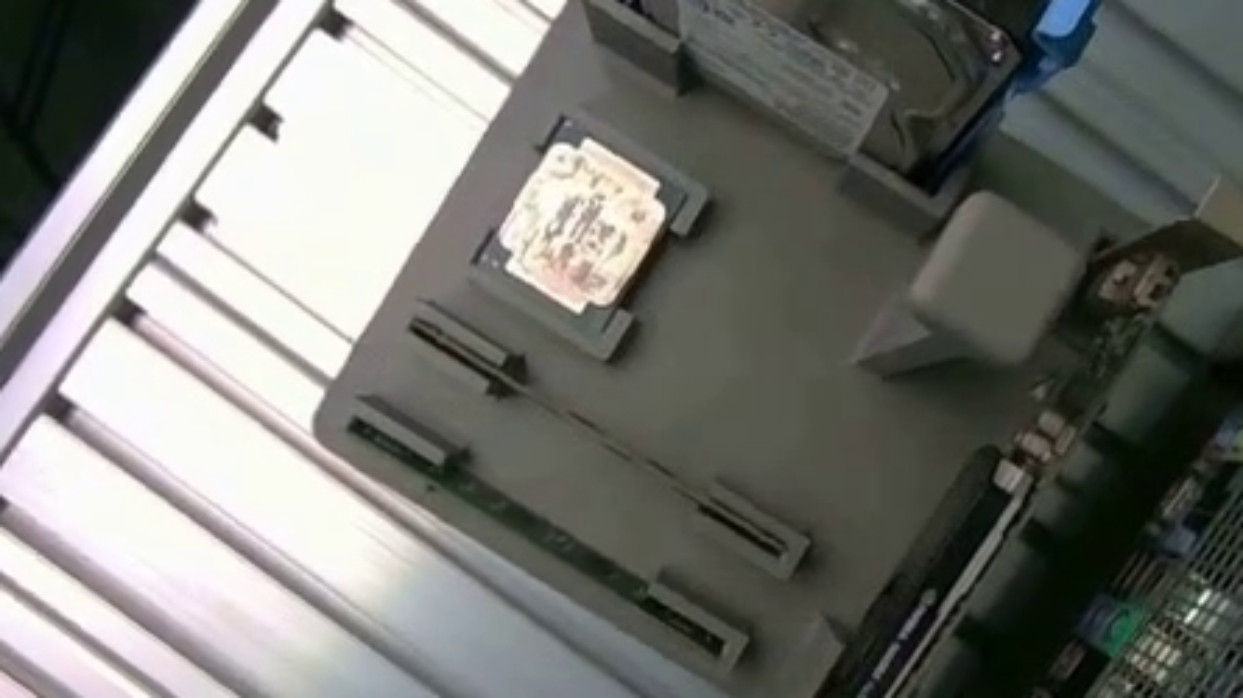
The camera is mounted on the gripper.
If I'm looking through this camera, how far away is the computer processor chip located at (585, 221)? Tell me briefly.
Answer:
Roughly 0.346 m from the viewpoint.
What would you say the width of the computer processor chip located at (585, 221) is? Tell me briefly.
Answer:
0.045 m wide.
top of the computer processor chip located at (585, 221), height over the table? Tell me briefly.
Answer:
It reaches 0.023 m.
